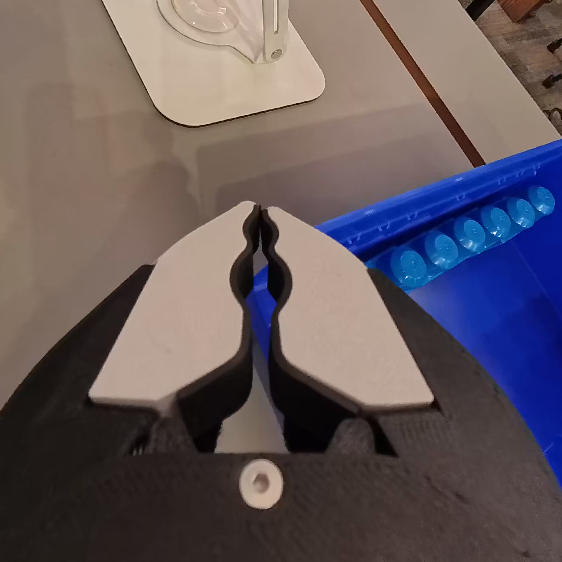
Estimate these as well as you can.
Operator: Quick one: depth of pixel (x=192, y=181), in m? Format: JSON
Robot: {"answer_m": 0.26}
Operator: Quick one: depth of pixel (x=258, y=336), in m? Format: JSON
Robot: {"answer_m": 0.22}
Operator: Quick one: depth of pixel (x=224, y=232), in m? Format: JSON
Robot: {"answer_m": 0.11}
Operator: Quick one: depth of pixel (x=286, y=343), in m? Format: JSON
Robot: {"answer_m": 0.08}
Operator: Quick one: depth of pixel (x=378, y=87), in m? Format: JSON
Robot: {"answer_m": 0.36}
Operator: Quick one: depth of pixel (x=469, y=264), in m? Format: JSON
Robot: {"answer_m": 0.33}
